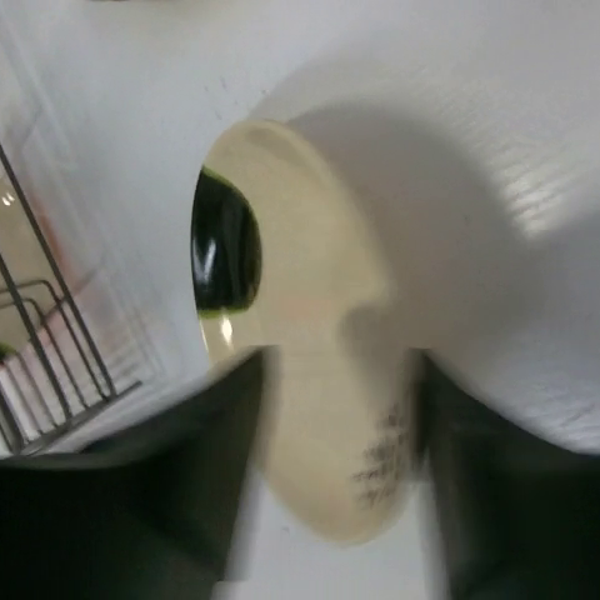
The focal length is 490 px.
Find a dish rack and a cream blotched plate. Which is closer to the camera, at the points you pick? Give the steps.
Dish rack: at (69, 371), depth ≈ 34.7 cm
Cream blotched plate: at (294, 261), depth ≈ 19.0 cm
Compare the depths: 19.0 < 34.7
Answer: cream blotched plate
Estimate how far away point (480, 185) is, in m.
0.153
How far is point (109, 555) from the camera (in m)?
0.058
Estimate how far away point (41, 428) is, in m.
0.405
